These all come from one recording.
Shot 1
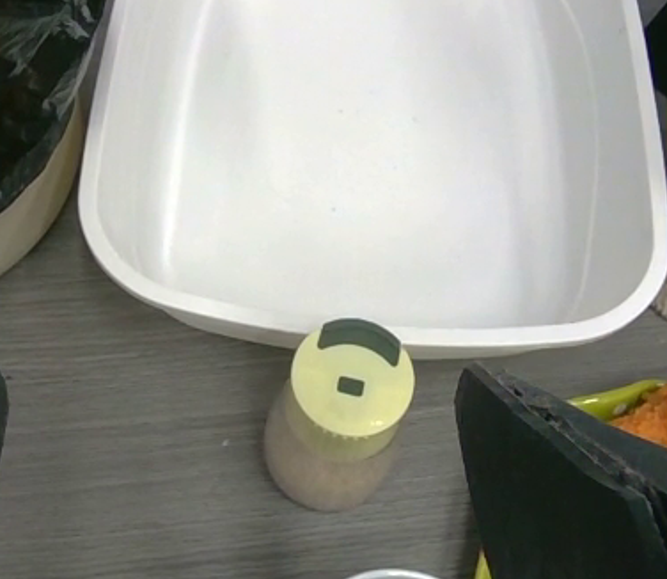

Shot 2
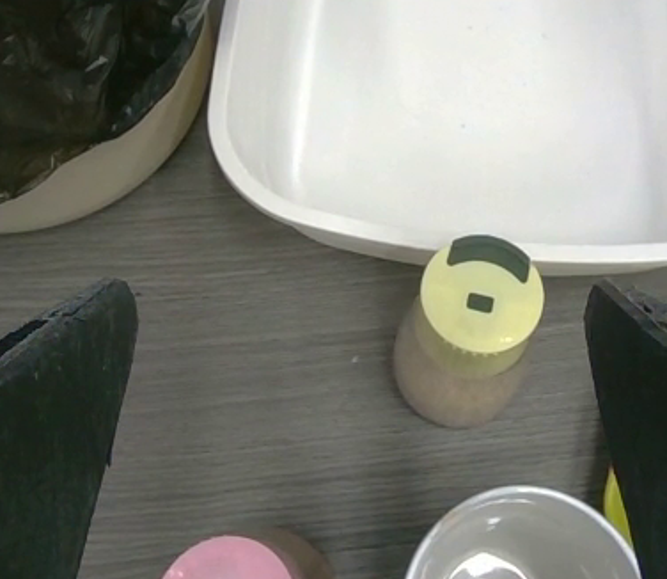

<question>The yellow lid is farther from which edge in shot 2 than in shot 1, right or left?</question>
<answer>Left</answer>
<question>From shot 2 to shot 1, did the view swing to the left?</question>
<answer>No</answer>
